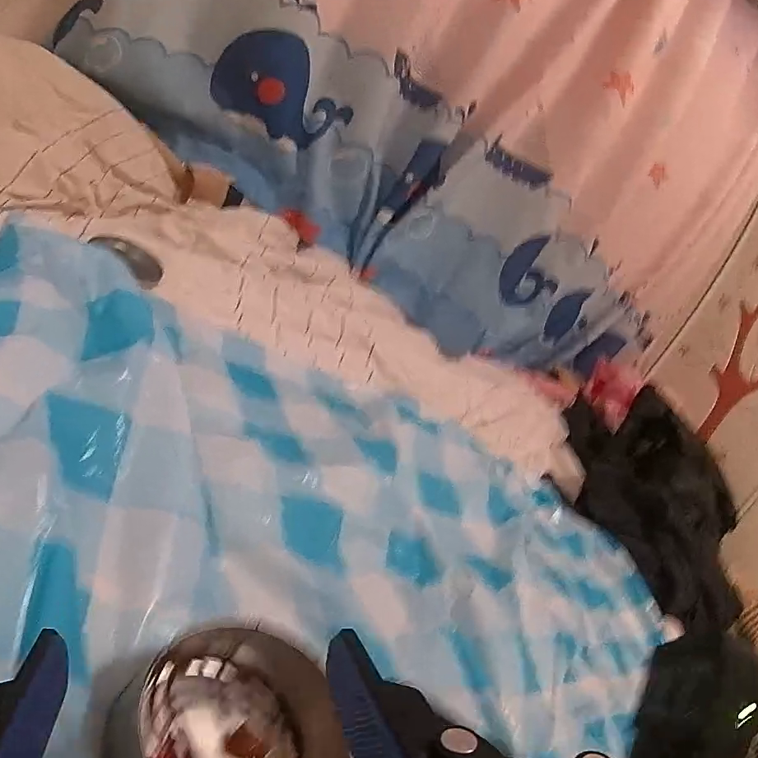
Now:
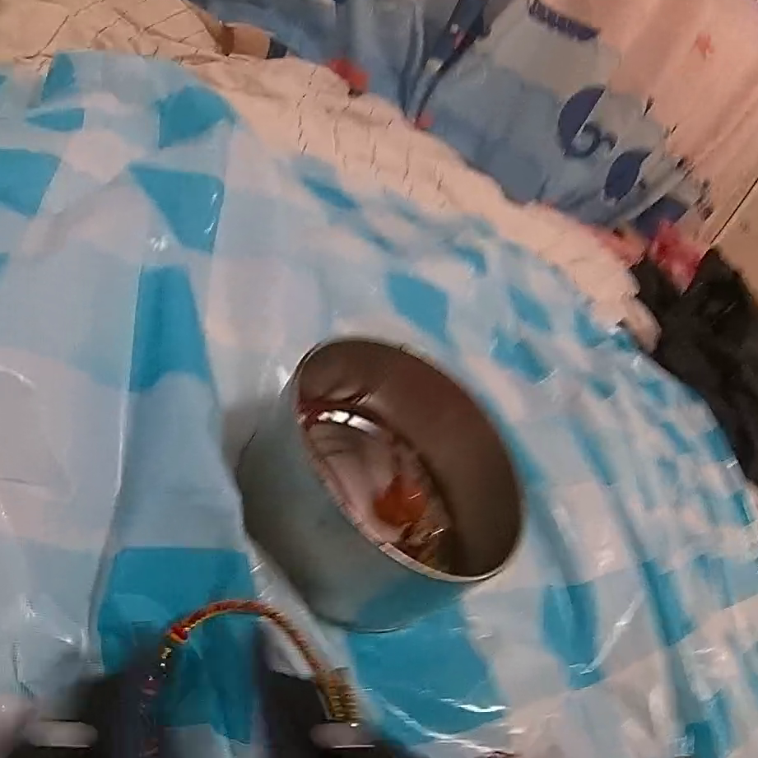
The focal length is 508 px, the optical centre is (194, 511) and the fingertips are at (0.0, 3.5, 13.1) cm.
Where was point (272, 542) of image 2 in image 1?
out of view
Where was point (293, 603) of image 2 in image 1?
out of view
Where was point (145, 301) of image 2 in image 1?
[33, 580]
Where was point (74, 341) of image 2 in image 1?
out of view
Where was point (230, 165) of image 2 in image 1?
[140, 397]
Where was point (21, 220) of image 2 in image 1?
out of view
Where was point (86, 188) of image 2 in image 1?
[3, 417]
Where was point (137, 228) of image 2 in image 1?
[35, 497]
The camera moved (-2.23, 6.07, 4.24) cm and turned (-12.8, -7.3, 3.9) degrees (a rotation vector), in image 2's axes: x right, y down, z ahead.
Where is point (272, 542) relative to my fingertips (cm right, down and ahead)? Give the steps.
Same point in image 1: out of view, so can't triangulate
Depth: about 16.1 cm
Right of the camera = (x - centre x) * depth / focal length = (272 - 194) * 16.1 / 508 = 2.5 cm
Down from the camera = (y - centre y) * depth / focal length = (542 - 511) * 16.1 / 508 = 1.0 cm
From the fingertips = (right, down, depth) - fingertips = (2.5, 1.0, 16.1) - (0.0, 3.5, 13.1) = (2.5, -2.5, 3.0) cm
Between the fingers? no
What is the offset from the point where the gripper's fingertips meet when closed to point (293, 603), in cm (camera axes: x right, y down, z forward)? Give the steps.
Same point in image 1: out of view, so can't triangulate
Depth: about 16.0 cm
Right of the camera = (x - centre x) * depth / focal length = (293 - 194) * 16.0 / 508 = 3.1 cm
Down from the camera = (y - centre y) * depth / focal length = (603 - 511) * 16.0 / 508 = 2.9 cm
From the fingertips = (right, down, depth) - fingertips = (3.1, 2.9, 16.0) - (0.0, 3.5, 13.1) = (3.1, -0.6, 2.9) cm
Between the fingers? no
